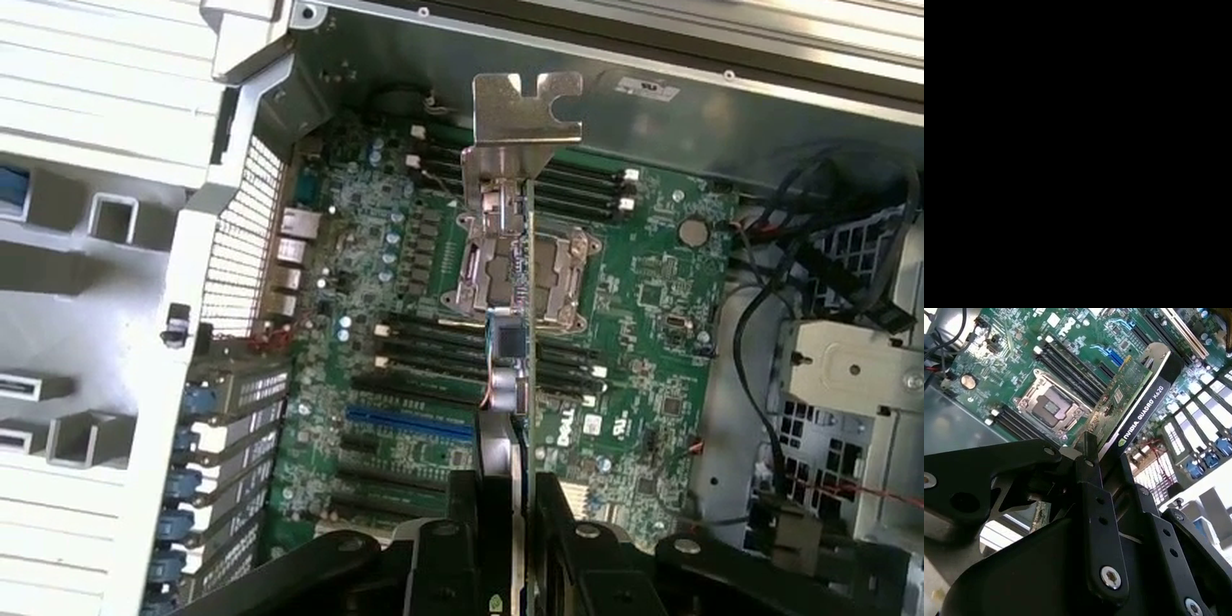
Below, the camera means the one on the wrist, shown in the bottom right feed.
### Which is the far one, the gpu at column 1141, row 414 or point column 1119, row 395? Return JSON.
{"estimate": "point column 1119, row 395"}

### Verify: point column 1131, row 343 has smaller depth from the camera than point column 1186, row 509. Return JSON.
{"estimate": true}

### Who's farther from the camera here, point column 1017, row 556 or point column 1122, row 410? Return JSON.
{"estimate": "point column 1122, row 410"}

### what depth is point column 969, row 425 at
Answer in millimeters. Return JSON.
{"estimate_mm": 380}

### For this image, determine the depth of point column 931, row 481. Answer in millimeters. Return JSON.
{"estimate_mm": 72}

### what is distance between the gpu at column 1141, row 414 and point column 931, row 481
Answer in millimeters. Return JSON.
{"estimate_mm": 90}

